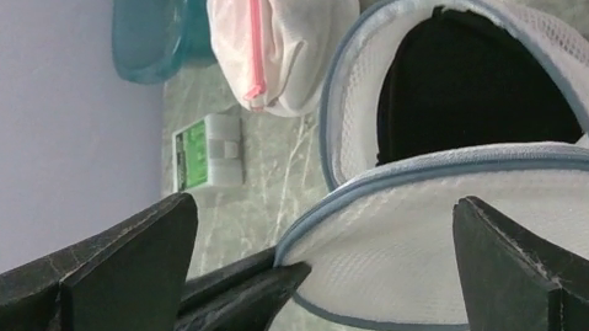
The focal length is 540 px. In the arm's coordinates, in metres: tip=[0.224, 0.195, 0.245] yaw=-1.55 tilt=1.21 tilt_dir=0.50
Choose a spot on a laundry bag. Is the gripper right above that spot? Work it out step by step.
Laundry bag: pixel (475, 97)
Going straight down, the gripper lands at: (435, 203)
Gap right in the image ≈ -0.055 m (measured in the arm's xy plane; from this camera angle, the point appears right of the landing spot)
Gap up in the image ≈ 0.055 m
Image right, in the arm's axes = (cos(yaw), sin(yaw)) = (cos(-1.55), sin(-1.55)) = (0.021, -1.000)
Image up, in the arm's axes = (-sin(yaw), cos(yaw)) = (1.000, 0.021)
Move = gap right × image right + gap up × image up = -0.055 × (0.021, -1.000) + 0.055 × (1.000, 0.021) = (0.054, 0.056) m
Goal = tip + move = (0.224, 0.195) + (0.054, 0.056) = (0.278, 0.251) m
Length of the move = √(0.054² + 0.056²) = 0.078 m
Lined up (within 0.02 m)? 0.078 ≥ 0.02, so no
